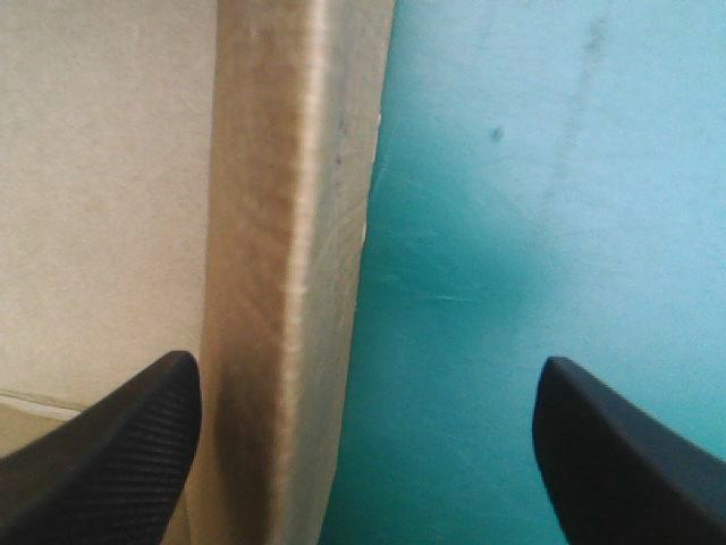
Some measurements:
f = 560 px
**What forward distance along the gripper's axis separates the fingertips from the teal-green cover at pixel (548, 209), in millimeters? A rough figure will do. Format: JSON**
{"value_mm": 64}

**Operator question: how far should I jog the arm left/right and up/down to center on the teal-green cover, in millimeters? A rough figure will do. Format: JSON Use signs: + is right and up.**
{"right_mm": 56, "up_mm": 22}

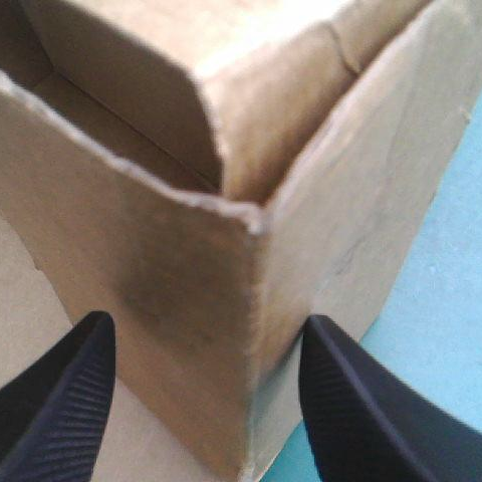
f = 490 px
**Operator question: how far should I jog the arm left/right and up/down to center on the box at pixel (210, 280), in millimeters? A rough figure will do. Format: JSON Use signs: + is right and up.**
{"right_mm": 0, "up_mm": 34}

